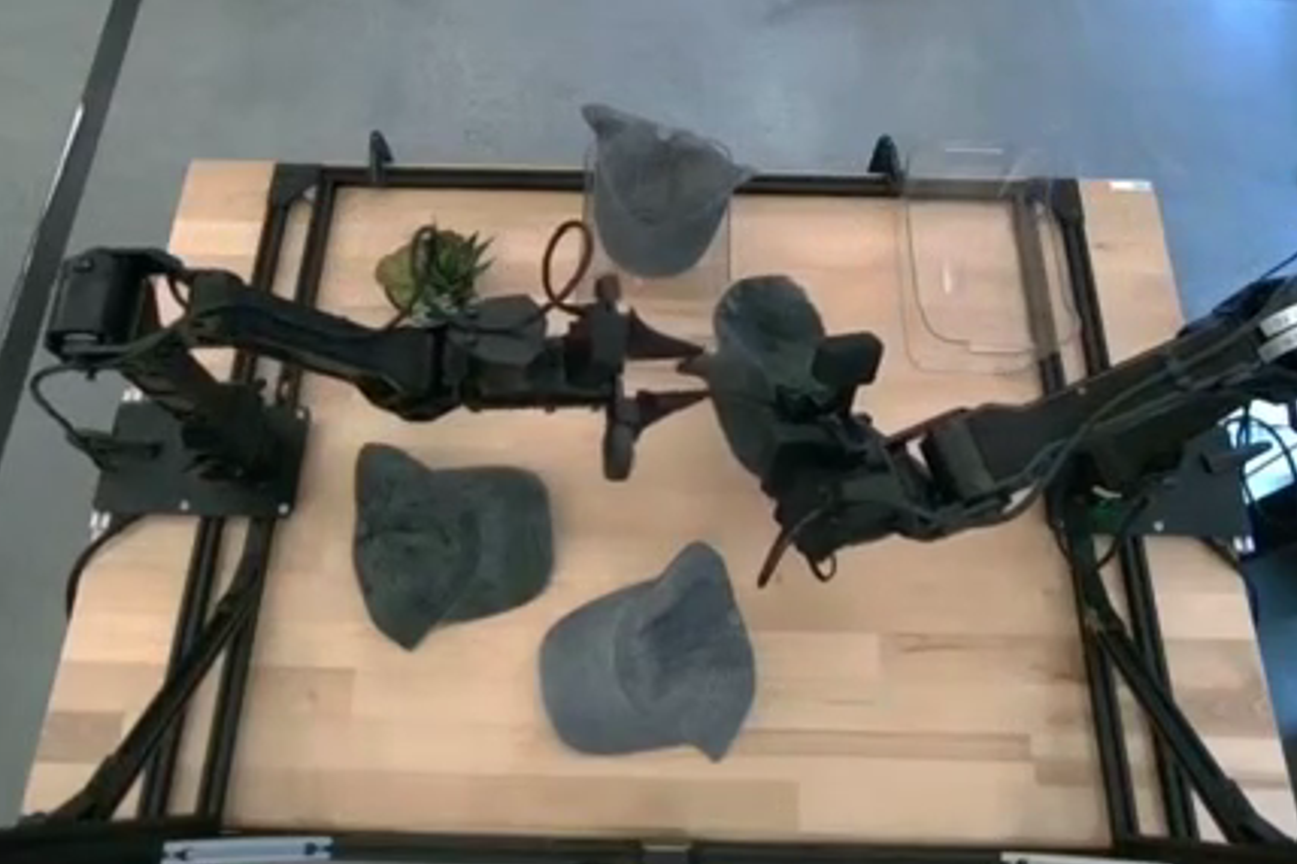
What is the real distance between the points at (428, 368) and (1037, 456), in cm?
48.3
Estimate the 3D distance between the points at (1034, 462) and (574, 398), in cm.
37.4
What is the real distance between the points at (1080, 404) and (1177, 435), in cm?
21.4
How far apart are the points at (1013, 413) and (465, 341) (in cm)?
41.7
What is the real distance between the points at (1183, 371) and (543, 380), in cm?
48.7
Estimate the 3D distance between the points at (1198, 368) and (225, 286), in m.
0.688
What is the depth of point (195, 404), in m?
0.836
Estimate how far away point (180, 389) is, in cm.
80.5
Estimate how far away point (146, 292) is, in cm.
73.0
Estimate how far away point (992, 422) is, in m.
0.704
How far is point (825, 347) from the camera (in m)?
0.801
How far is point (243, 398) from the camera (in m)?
0.917
